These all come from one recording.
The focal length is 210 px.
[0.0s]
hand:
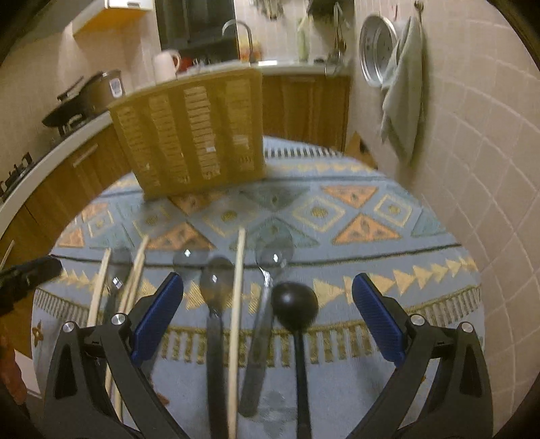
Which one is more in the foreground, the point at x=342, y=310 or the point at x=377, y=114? the point at x=342, y=310
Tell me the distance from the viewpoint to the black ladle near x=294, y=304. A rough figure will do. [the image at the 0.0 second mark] 0.15 metres
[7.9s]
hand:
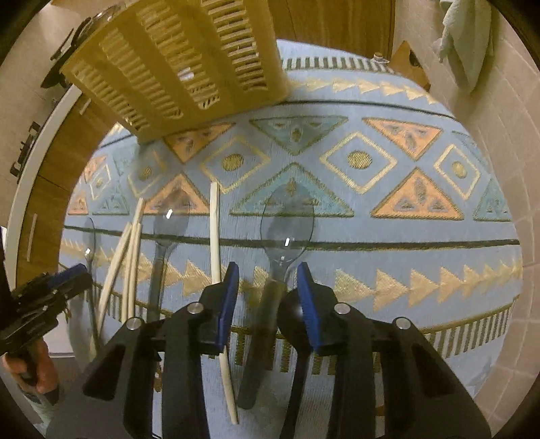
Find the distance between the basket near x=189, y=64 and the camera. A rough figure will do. 0.12 metres
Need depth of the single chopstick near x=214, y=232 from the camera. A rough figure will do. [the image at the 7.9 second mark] 0.15 metres
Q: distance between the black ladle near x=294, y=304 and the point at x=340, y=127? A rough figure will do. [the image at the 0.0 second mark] 1.23 metres
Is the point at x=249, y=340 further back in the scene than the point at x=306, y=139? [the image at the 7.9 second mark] no
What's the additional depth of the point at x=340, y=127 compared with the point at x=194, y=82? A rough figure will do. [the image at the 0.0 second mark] 0.95 metres
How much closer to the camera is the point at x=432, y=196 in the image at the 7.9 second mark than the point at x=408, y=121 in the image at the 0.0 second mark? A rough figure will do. 0.26 metres
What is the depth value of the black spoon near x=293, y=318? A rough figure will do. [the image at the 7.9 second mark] 0.12 metres
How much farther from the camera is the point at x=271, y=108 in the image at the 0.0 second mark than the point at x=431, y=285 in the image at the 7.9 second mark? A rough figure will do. 0.97 metres
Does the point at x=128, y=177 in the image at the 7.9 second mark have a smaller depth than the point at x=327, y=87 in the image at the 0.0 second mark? yes
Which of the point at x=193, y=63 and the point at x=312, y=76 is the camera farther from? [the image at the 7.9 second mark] the point at x=312, y=76
